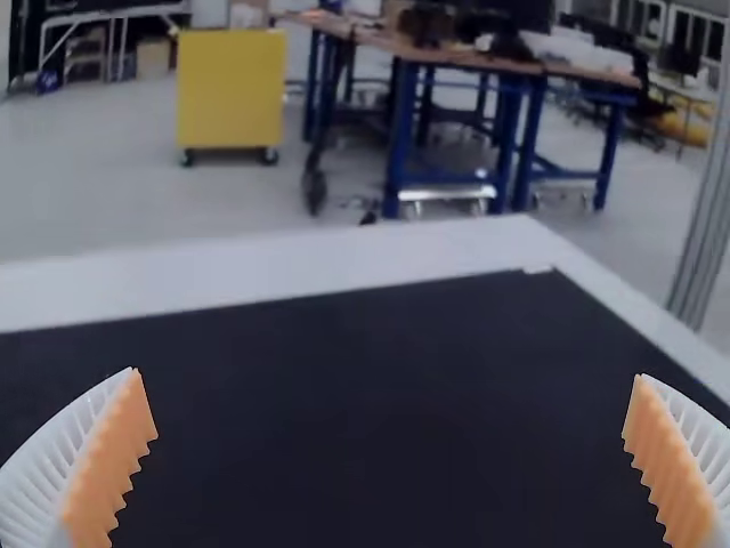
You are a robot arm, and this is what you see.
What's the range from the camera to the spot at (430,26)?
A) 7 ft
B) 4 ft
C) 10 ft
C) 10 ft
How far away does the spot at (414,203) sit from the point where this was shot?
A) 47 ft
B) 6 ft
C) 12 ft
D) 23 ft
C) 12 ft
How far off is the spot at (242,391) from whoever took this picture?
A) 2 ft
B) 1 ft
A) 2 ft
please estimate depth for the spot at (480,58)
A) 5 ft
B) 10 ft
C) 2 ft
D) 1 ft
B) 10 ft
For my depth test, please say which of the spot at (586,27) and the spot at (597,62) is the farther object.
A) the spot at (597,62)
B) the spot at (586,27)
B) the spot at (586,27)
Taking 20 ft as the threshold, is the spot at (511,191) beyond it from the camera?
A) Yes
B) No
B) No
